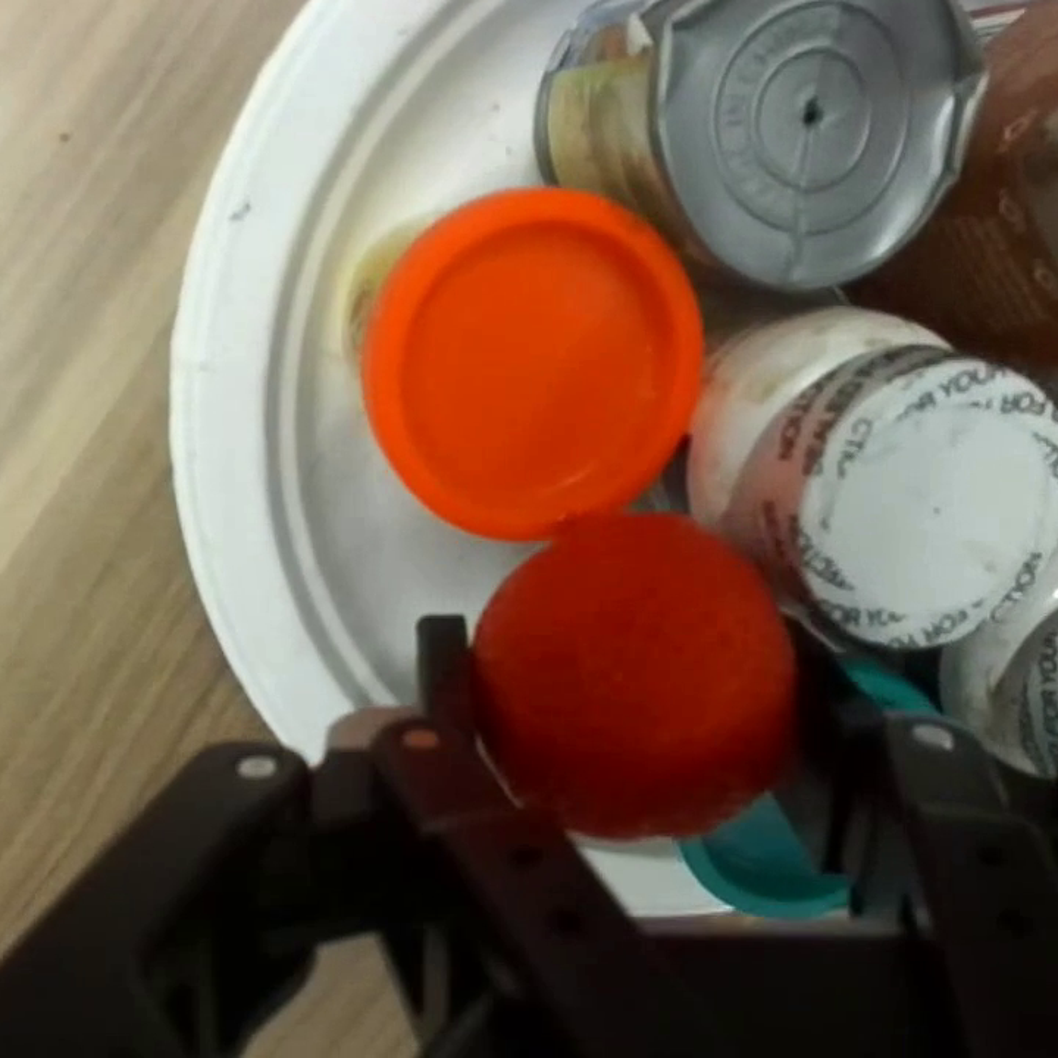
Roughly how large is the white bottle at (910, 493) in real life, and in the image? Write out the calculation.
Actual size ≈ 5.0 cm
Edges: (705, 392), (1044, 559)
Size in pixels = √((1044 − 705)² + (559 − 392)²) = 378 px
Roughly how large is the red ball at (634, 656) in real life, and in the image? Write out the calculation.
Actual size ≈ 4.2 cm
Edges: (634, 516), (634, 836)
Size in pixels = 836 − 516 = 320 px
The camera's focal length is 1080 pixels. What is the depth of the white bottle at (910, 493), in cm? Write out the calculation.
Distance from the camera = focal length × actual size ÷ size in pixels = 1080 × 5.0 ÷ 378 = 14.3 cm
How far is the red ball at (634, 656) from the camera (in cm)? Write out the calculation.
Distance from the camera = focal length × actual size ÷ size in pixels = 1080 × 4.2 ÷ 320 = 14.2 cm
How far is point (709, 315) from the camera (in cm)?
16.7
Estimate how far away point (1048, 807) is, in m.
0.120
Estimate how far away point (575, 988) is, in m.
0.078
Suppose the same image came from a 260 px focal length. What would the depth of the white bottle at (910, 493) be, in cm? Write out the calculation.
Distance from the camera = focal length × actual size ÷ size in pixels = 260 × 5.0 ÷ 378 = 3.4 cm
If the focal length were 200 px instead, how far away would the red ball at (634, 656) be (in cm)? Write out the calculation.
Distance from the camera = focal length × actual size ÷ size in pixels = 200 × 4.2 ÷ 320 = 2.6 cm
